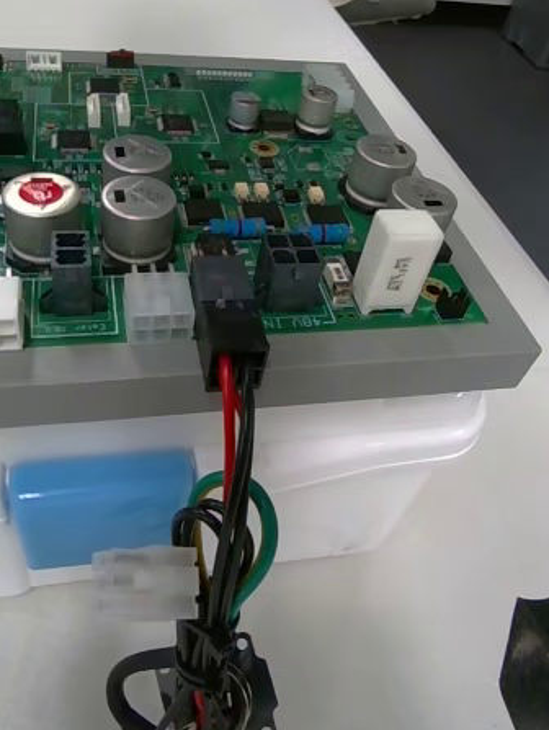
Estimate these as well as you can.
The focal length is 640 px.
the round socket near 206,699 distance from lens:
16.0 cm
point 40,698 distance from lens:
22.9 cm
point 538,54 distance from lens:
300.8 cm
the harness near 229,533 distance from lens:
13.1 cm
